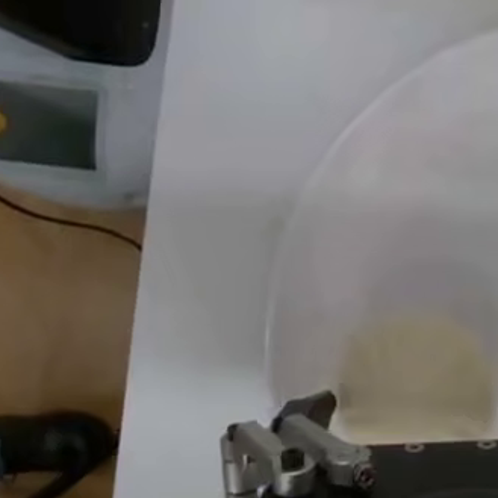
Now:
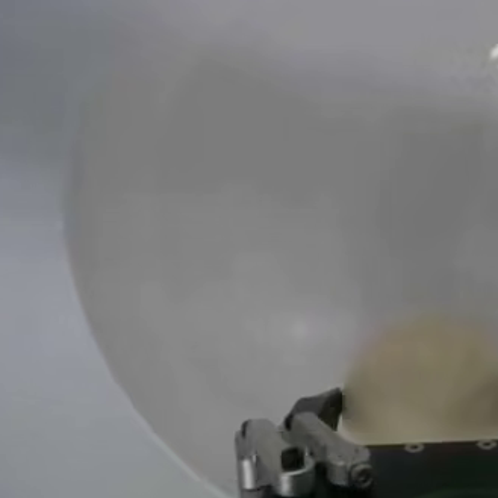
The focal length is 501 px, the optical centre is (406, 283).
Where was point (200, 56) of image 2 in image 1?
[366, 228]
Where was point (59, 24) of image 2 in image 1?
[245, 207]
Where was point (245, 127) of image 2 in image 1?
[406, 285]
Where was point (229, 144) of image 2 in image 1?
[392, 301]
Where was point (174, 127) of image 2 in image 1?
[345, 291]
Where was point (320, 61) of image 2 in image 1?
[469, 221]
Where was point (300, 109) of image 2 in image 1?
[453, 265]
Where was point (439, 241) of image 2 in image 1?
out of view
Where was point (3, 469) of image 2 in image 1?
out of view
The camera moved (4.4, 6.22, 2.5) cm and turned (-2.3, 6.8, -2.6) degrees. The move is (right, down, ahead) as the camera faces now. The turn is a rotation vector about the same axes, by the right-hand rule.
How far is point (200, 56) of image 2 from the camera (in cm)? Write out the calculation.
Same point in image 1: (366, 228)
Lens distortion: small
With the camera's turn undone = (366, 228) rotated by (2.3, -6.8, 2.6) degrees = (308, 203)
Parallax in y = 203 - 56 = 147 px
Pixels from centre = 203 - 283 = -80 px
Depth = (focal length * move down - pixels from centre * move ahead) / parallax = (501 * 6.22 - (-80) * 2.5) / 147 = (3116.22 - (-200)) / 147 = 3316.22 / 147 = 22.6 cm
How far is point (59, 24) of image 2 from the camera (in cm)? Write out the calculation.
Same point in image 1: (245, 207)
Lens distortion: too large to triangulate
Depth by eye: about 22.2 cm
